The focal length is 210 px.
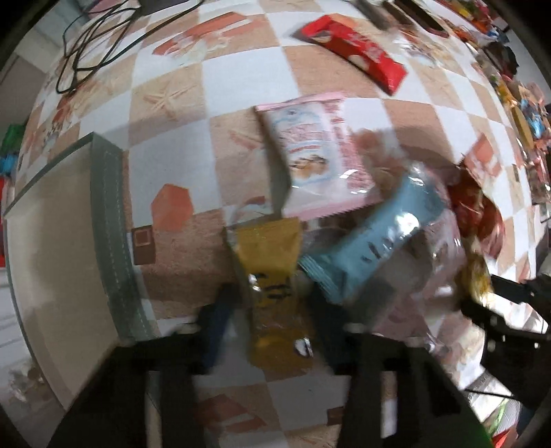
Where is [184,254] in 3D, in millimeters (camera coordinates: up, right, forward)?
(-10, -45, 105)

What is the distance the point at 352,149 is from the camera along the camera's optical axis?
8.9 centimetres

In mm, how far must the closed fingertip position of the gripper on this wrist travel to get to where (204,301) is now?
43

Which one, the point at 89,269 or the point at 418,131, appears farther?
the point at 418,131

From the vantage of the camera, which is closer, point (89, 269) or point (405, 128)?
point (89, 269)

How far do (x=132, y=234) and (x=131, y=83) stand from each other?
0.118 metres

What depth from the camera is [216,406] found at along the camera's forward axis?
0.106 meters

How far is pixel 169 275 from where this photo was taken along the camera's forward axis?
0.105m

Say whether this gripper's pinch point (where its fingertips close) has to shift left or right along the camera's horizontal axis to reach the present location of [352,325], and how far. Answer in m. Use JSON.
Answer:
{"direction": "right", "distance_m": 0.034}

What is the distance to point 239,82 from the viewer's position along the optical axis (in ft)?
0.345

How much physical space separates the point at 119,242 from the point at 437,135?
0.747 ft

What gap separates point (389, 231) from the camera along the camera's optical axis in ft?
0.277

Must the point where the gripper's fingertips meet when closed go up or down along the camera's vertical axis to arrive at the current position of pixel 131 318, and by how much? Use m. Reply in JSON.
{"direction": "down", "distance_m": 0.018}

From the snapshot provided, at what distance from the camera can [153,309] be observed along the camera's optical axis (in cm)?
10.5

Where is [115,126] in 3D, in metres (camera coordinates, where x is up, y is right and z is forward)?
(0.075, -0.108, 0.104)

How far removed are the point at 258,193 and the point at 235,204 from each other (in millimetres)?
13

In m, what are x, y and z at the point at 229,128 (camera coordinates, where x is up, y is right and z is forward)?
(0.059, -0.023, 0.105)

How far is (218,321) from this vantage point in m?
0.082

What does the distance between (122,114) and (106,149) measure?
27mm

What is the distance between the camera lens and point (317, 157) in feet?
0.292

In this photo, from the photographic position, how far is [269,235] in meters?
0.095

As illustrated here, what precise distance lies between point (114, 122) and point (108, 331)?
0.452 ft

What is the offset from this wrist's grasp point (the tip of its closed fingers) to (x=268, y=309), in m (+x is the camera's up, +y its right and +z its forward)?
(-0.001, -0.001, -0.034)

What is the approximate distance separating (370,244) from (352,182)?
2.9 centimetres
